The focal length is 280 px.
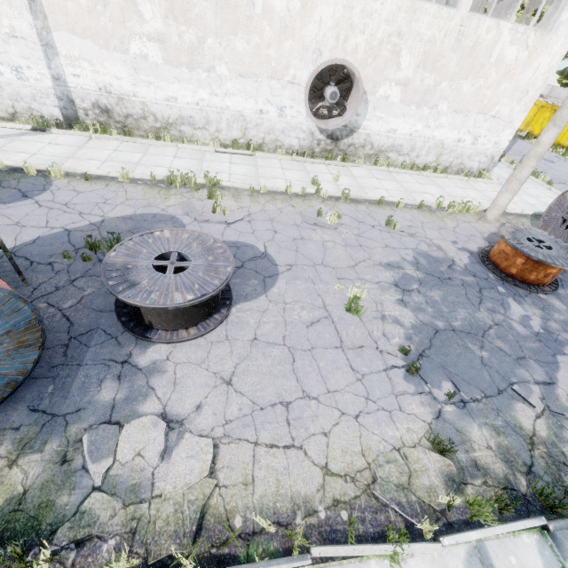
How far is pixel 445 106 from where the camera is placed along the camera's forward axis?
38.9 feet

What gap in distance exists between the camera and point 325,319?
5598mm

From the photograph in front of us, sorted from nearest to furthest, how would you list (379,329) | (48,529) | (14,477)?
1. (48,529)
2. (14,477)
3. (379,329)

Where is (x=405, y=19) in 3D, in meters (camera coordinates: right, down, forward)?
(4.18, -9.15, 9.80)

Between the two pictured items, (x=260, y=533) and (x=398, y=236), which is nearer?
(x=260, y=533)

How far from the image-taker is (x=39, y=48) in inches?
363

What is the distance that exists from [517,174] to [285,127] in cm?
851

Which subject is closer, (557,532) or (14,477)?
(14,477)

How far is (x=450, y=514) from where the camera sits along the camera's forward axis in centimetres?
351

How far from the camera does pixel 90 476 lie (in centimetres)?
326

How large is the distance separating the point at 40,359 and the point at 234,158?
9378mm

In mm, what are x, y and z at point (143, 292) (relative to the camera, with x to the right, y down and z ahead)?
(-2093, 125, 4227)

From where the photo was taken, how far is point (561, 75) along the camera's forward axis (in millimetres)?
32938

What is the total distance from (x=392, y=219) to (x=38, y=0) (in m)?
12.5

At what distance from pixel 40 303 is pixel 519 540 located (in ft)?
25.1

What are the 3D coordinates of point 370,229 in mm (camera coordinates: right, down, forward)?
(2611, -1647, 8570)

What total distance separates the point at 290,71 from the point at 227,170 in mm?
4389

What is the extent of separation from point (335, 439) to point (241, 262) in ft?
13.3

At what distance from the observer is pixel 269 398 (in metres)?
4.24

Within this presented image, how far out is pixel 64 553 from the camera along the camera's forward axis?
9.14 ft

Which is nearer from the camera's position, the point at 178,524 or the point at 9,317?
the point at 178,524

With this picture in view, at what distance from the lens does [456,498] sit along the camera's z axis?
12.0 feet

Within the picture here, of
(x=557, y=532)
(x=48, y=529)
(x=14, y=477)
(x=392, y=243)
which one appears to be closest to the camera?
(x=48, y=529)
